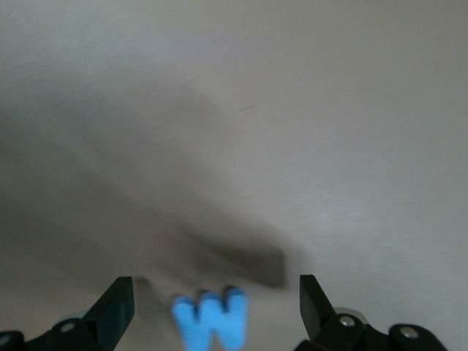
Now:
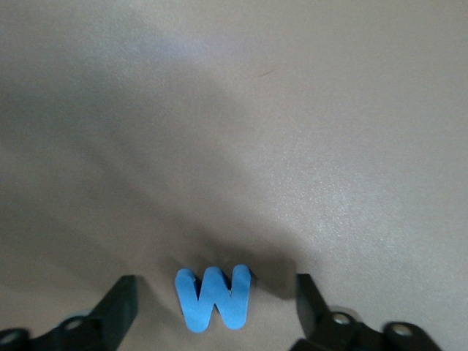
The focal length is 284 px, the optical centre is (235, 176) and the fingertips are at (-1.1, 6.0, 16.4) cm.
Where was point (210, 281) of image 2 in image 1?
[206, 307]
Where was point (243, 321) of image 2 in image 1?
[242, 341]
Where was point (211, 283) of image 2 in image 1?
[207, 309]
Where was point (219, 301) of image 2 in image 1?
[217, 325]
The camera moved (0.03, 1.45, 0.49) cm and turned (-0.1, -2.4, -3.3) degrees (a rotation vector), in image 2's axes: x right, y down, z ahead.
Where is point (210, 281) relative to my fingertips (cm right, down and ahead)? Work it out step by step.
Same point in image 1: (206, 307)
Lens distortion: small
With the camera's turn undone = (206, 307) rotated by (0.1, 2.4, 3.3) degrees = (211, 304)
Shift in y = 304 − 281 = 23 px
Pixels from centre = 304 − 176 = 128 px
Depth = (focal length × move down − pixels from centre × move ahead) ÷ shift = (284 × 1.45 − 128 × 0.49) ÷ 23 = (411.8 − 62.72) ÷ 23 = 349.08 ÷ 23 = 15.2 cm
Right of the camera = (x − centre x) × depth ÷ focal length = (210 − 235) × 15.2 ÷ 284 = -1.3 cm
Down from the camera = (y − centre y) × depth ÷ focal length = (281 − 176) × 15.2 ÷ 284 = 5.6 cm
From the fingertips = (right, down, depth) − fingertips = (-1.3, 5.6, 15.2) − (-1.1, 6.0, 16.4) = (-0.2, -0.4, -1.2) cm
Between the fingers? yes
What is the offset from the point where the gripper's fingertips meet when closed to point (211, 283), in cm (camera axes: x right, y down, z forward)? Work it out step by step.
Same point in image 1: (207, 309)
Lens distortion: small
With the camera's turn undone = (207, 309) rotated by (0.1, 2.4, 3.3) degrees = (211, 306)
Shift in y = 306 − 283 = 23 px
Pixels from centre = 306 − 176 = 130 px
Depth = (focal length × move down − pixels from centre × move ahead) ÷ shift = (284 × 1.45 − 130 × 0.49) ÷ 23 = (411.8 − 63.7) ÷ 23 = 348.1 ÷ 23 = 15.1 cm
Right of the camera = (x − centre x) × depth ÷ focal length = (211 − 235) × 15.1 ÷ 284 = -1.3 cm
Down from the camera = (y − centre y) × depth ÷ focal length = (283 − 176) × 15.1 ÷ 284 = 5.7 cm
From the fingertips = (right, down, depth) − fingertips = (-1.3, 5.7, 15.1) − (-1.1, 6.0, 16.4) = (-0.2, -0.3, -1.3) cm
Between the fingers? yes
